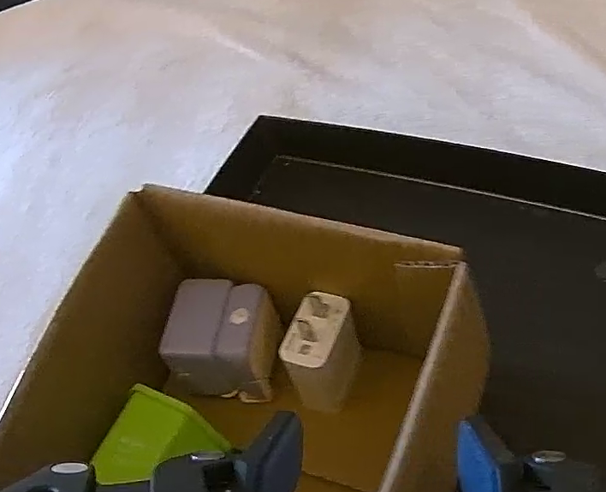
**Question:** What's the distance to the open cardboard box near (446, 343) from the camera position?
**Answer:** 7.4 inches

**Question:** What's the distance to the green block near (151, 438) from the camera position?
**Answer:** 9.4 inches

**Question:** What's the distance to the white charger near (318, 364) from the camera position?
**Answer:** 9.4 inches

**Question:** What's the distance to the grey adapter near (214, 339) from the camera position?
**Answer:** 10.2 inches

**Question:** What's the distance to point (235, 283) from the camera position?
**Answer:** 11.0 inches

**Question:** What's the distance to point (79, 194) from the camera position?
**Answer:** 16.2 inches

